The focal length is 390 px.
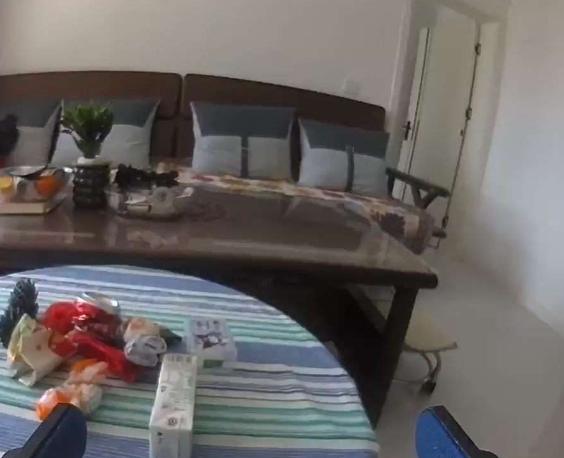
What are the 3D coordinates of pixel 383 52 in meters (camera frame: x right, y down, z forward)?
(0.687, -1.206, 2.414)

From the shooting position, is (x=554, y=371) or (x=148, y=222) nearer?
(x=148, y=222)

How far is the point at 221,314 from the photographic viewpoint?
0.550 meters

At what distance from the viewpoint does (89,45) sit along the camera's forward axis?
6.164ft

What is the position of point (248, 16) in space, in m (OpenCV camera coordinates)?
(-0.170, -1.289, 2.124)

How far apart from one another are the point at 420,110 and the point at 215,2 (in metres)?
1.696

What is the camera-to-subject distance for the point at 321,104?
7.457ft

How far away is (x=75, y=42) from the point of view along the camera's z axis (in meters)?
1.845

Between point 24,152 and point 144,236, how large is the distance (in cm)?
147.0

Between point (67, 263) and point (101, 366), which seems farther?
point (67, 263)

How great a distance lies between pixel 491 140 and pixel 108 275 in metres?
2.785

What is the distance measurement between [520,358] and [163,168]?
1.954 metres

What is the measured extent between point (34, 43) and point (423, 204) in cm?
234.3

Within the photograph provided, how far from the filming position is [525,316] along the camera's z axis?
6.613 ft

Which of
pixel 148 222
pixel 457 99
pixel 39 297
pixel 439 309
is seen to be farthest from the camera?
pixel 457 99

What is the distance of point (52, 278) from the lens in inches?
21.79

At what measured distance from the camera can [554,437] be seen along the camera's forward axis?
992 millimetres

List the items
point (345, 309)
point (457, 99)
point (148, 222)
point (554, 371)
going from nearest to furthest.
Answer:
point (148, 222), point (345, 309), point (554, 371), point (457, 99)

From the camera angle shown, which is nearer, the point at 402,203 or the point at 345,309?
the point at 345,309

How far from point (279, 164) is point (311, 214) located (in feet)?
3.347

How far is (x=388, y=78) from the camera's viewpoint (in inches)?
97.33

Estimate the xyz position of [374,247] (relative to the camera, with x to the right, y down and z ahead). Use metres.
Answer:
(0.223, 0.041, 0.930)

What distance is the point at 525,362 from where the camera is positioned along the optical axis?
1.499 metres
